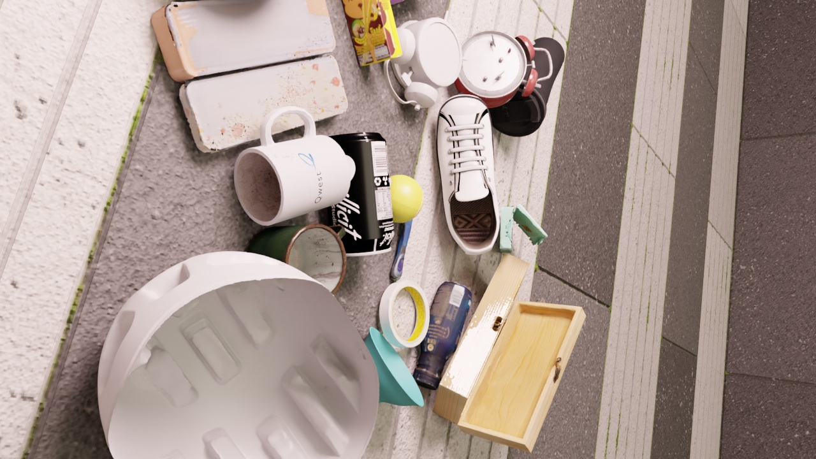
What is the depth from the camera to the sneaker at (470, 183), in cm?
86.9
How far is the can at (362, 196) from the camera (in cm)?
72.6
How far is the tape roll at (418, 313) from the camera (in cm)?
83.0
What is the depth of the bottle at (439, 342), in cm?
87.2
